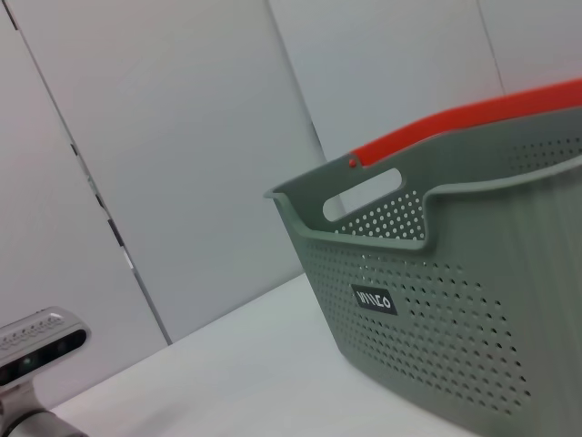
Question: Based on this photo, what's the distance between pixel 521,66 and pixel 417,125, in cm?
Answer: approx 13 centimeters

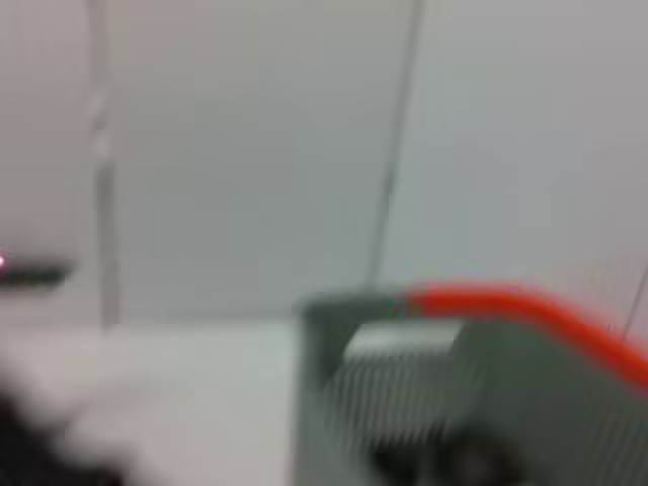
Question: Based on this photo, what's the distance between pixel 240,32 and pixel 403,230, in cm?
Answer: approx 30 centimeters

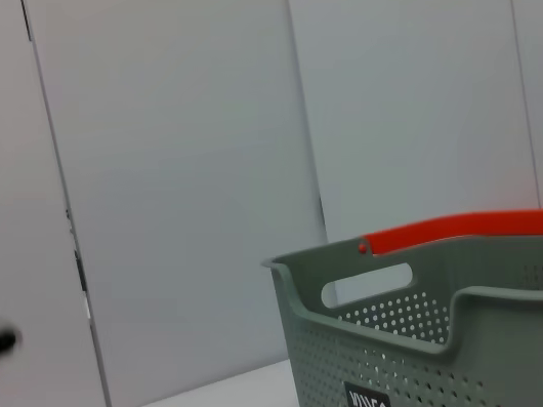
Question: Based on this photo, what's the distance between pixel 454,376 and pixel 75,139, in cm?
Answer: approx 63 centimeters

